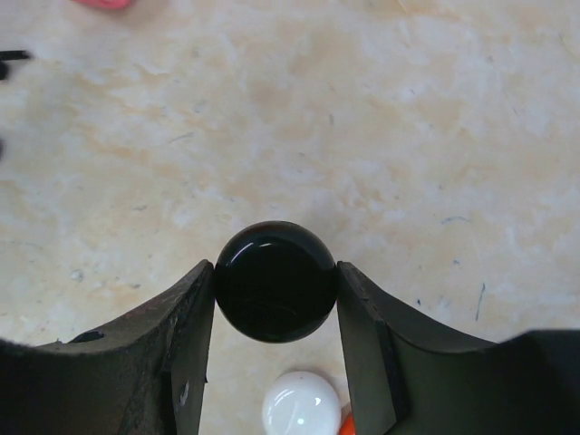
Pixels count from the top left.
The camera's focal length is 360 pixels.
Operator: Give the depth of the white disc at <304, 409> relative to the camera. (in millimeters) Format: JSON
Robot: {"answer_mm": 213}
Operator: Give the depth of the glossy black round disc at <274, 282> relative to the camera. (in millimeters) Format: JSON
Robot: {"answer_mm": 131}
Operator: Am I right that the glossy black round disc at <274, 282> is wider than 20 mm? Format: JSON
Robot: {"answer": true}
